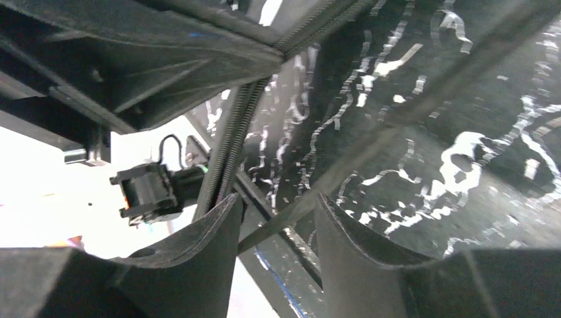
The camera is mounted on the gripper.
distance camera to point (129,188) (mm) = 388
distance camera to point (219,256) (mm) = 89
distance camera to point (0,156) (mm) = 541
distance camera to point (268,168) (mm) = 362
